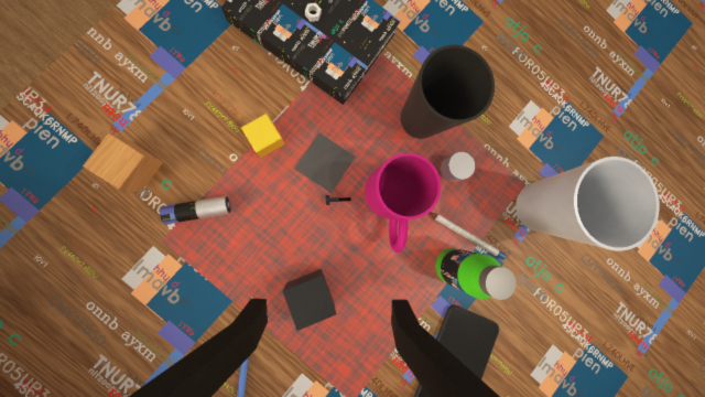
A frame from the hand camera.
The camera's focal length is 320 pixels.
the camera and the block located at (x=262, y=135) more than 7 inches apart? Reply YES or NO.
YES
the camera and the battery located at (x=195, y=210) more than 9 inches apart? Reply YES or NO.
YES
the camera and the point at (x=382, y=10) more than 35 inches apart? Reply YES or NO.
NO
the camera and the cup located at (x=447, y=92) more than 20 inches apart? Reply YES or NO.
NO
the camera and the bolt located at (x=336, y=200) more than 30 inches apart? Reply YES or NO.
NO
